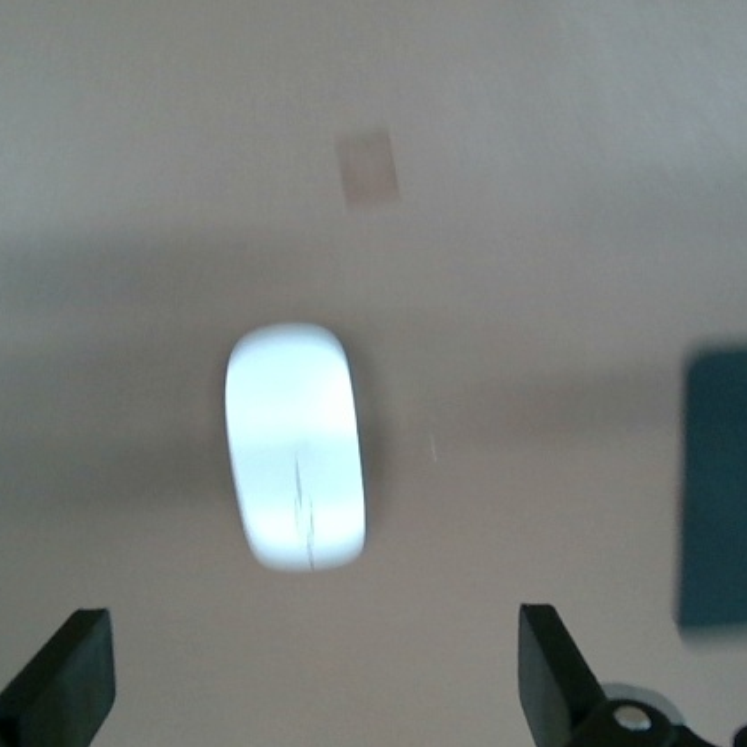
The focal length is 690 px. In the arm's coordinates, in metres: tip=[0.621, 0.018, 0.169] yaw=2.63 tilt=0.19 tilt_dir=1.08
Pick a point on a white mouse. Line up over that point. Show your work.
White mouse: pixel (291, 412)
Spot straight below the gripper: (337, 398)
Error right in the image ~ -0.022 m
Error up in the image ~ -0.006 m
Image right, in the arm's axes = (cos(yaw), sin(yaw)) = (cos(2.63), sin(2.63)) = (-0.872, 0.490)
Image up, in the arm's axes = (-sin(yaw), cos(yaw)) = (-0.490, -0.872)
Move = error right * image right + error up * image up = -0.022 * (-0.872, 0.490) + (-0.006) * (-0.490, -0.872) = (0.022, -0.006) m
Goal = tip + move = (0.621, 0.018) + (0.022, -0.006) = (0.643, 0.012) m
Distance to move = sqrt(0.022**2 + (-0.006)**2) = 0.023 m
Lined up already (within 0.02 m)? 0.023 >= 0.02, so no
